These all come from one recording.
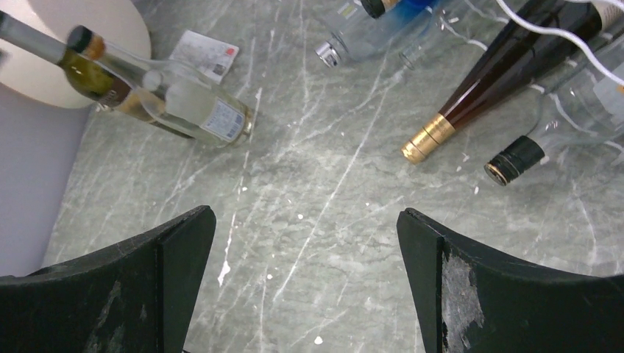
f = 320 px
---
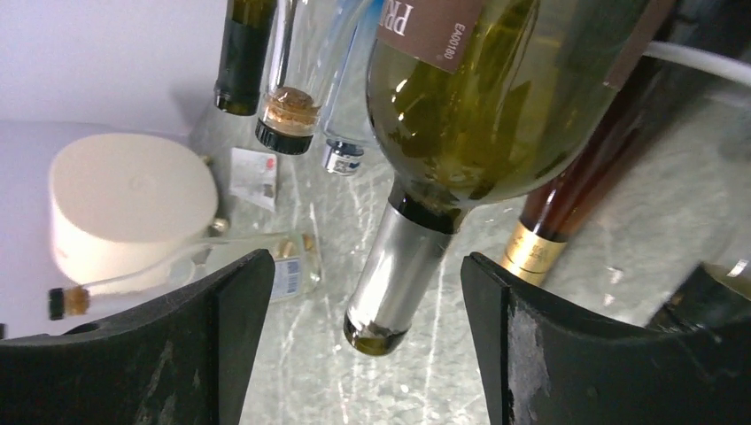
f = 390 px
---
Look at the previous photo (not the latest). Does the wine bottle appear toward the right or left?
right

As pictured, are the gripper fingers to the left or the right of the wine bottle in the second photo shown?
left

